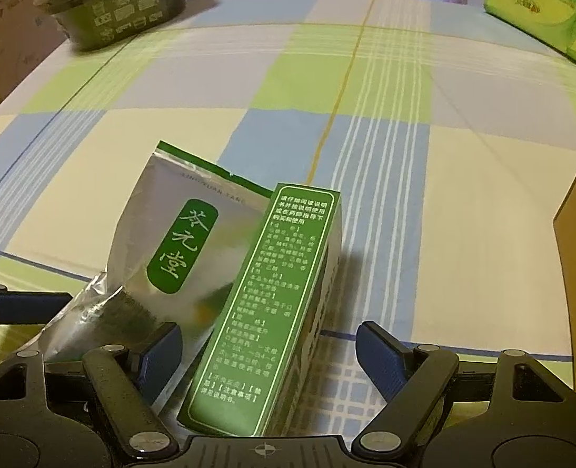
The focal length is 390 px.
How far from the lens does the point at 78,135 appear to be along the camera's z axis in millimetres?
322

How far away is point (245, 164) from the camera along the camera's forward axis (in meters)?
0.27

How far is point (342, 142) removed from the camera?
0.28m

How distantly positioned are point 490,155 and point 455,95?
0.250ft

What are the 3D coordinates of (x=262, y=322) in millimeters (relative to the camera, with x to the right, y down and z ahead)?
(-9, 32, 140)

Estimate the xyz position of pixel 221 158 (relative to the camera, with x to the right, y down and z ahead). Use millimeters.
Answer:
(-47, -54, 277)

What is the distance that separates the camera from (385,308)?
0.649 ft

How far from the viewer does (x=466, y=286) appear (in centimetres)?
19.9

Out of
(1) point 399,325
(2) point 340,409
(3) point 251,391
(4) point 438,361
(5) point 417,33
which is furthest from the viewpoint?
(5) point 417,33

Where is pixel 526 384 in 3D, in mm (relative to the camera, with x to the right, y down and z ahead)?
(57, 35, 76)

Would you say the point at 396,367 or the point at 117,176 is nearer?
the point at 396,367

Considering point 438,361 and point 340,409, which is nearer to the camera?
point 438,361

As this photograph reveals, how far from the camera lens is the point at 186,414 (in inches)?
4.80

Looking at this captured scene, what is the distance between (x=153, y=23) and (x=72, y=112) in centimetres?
18.6

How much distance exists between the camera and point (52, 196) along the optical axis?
276 millimetres

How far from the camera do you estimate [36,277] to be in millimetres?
230

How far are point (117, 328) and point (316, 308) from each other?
86 mm

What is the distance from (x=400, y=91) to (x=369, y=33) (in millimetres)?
117

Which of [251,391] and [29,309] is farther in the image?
[29,309]

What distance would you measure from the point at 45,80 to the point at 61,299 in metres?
0.36

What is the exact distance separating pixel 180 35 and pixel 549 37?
1.444 ft

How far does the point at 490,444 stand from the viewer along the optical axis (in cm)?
5.3

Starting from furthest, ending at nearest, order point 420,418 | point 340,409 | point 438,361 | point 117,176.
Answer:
point 117,176
point 340,409
point 438,361
point 420,418
